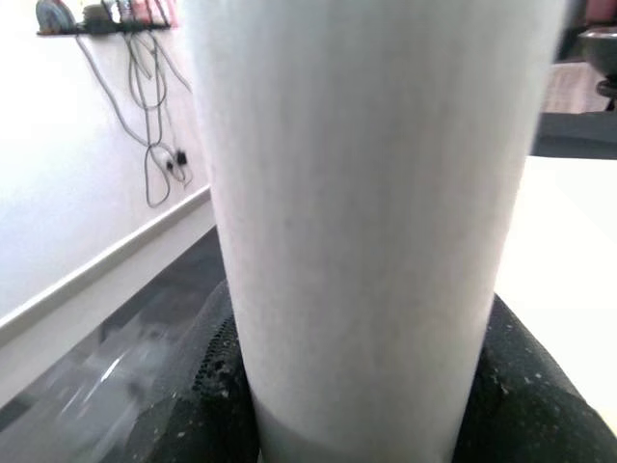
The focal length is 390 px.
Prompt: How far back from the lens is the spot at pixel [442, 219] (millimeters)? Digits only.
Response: 48

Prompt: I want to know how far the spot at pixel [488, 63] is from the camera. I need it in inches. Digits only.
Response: 1.6

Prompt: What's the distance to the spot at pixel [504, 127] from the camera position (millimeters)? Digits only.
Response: 45

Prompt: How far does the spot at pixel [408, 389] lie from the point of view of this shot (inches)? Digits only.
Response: 2.2

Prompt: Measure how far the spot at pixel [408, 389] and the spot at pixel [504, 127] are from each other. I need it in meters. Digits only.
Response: 0.037

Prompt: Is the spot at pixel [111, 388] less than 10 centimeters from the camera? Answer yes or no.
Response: No.

